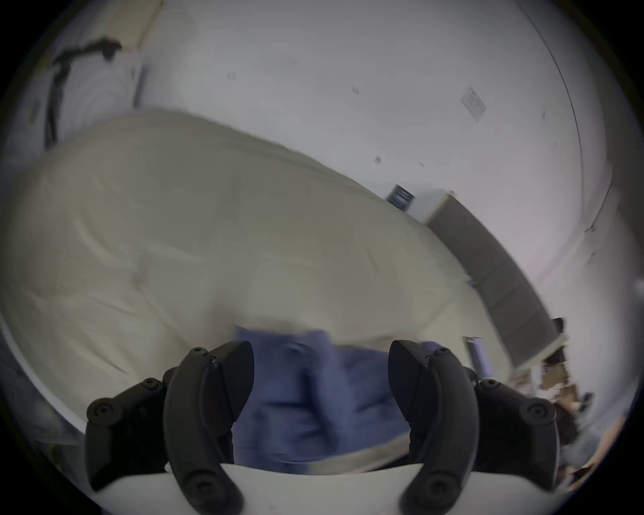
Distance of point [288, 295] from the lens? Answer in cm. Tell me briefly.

The depth of point [288, 295] is 30.7 cm.

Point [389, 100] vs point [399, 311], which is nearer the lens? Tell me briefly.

Comparing point [389, 100] with point [399, 311], the nearer to the camera is point [399, 311].

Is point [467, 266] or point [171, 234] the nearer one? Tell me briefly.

Depth-wise, of point [467, 266] and point [171, 234], the nearer is point [171, 234].

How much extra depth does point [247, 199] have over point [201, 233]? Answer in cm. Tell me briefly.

With point [201, 233] set to zero depth, point [247, 199] sits at 12.8 cm.

